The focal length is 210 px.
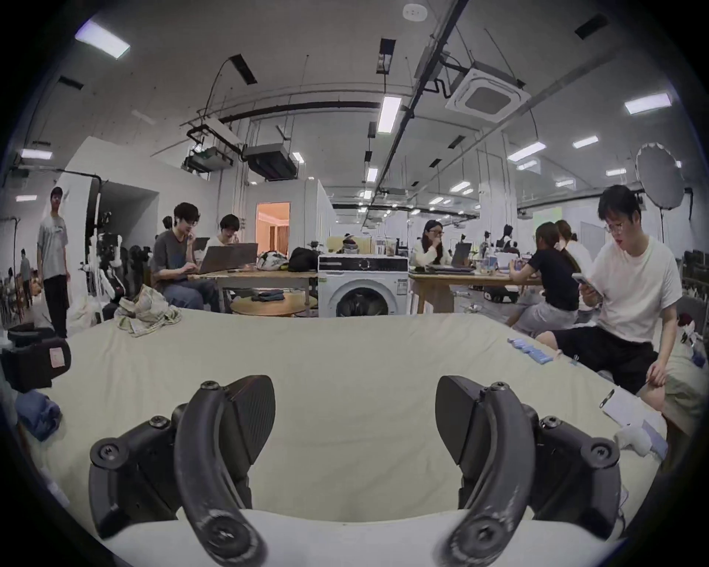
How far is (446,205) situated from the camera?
7645 mm

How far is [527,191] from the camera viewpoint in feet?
19.93

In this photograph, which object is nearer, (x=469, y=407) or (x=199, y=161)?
(x=469, y=407)

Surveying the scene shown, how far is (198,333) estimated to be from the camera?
652 millimetres

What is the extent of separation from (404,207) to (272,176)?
16.501ft

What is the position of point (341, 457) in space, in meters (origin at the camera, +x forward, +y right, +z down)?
(0.249, -0.020, 0.266)

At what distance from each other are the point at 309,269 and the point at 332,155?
7438mm

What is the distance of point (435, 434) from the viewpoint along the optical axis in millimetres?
287

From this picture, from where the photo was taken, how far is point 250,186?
560.8 cm

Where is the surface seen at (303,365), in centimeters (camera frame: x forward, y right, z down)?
(52.9, -13.6, 21.9)

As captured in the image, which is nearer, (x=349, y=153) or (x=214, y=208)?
(x=214, y=208)

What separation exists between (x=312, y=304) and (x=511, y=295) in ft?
12.39

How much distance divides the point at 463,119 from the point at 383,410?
288.22 inches

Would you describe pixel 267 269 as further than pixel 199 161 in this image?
No

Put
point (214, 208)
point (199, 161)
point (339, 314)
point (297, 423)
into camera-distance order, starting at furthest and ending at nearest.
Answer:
1. point (214, 208)
2. point (199, 161)
3. point (339, 314)
4. point (297, 423)

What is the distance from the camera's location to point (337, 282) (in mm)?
1320

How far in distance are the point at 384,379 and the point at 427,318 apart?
21.71 inches

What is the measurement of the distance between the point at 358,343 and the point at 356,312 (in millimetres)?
722

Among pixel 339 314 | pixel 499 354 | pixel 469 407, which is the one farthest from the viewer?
pixel 339 314

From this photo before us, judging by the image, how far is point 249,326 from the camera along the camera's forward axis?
809mm

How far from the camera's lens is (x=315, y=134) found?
19.331ft

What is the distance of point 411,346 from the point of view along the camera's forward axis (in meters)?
0.66

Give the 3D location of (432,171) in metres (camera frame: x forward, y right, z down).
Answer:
(7.624, 3.300, -4.720)
